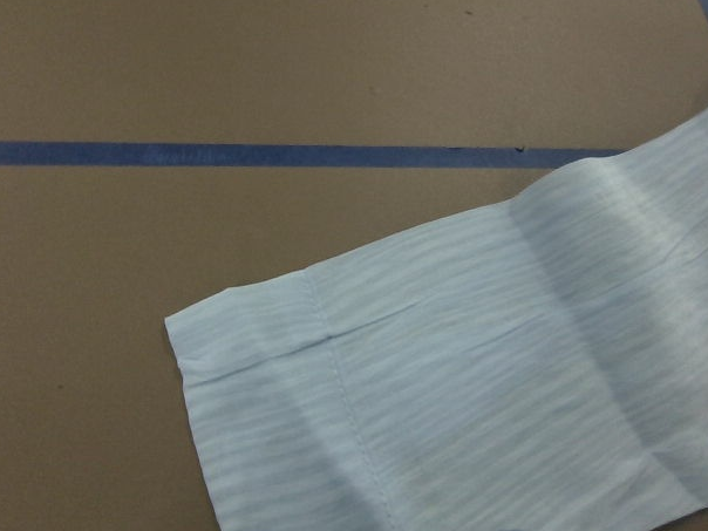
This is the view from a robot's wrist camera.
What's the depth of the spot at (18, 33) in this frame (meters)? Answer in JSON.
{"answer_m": 0.207}
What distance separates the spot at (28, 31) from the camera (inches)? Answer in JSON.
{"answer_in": 8.2}
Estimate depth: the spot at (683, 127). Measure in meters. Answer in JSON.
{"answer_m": 0.252}
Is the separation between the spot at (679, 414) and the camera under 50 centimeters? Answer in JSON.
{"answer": true}
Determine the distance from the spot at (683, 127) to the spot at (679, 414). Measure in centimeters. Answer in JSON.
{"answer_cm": 13.6}
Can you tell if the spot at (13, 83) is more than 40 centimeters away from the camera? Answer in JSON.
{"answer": false}
